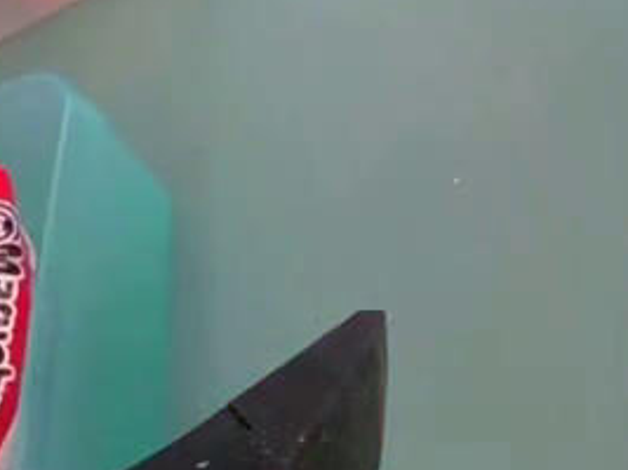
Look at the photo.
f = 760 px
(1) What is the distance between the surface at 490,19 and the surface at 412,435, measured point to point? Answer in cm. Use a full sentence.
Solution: The real-world distance between the surface at 490,19 and the surface at 412,435 is approximately 15.6 centimeters.
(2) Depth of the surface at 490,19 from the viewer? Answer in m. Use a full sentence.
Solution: Measured from the camera, the surface at 490,19 is 0.284 meters away.
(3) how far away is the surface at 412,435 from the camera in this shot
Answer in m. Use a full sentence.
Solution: The surface at 412,435 lies at roughly 0.230 meters from the camera.
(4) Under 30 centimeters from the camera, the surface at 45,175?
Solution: Yes.
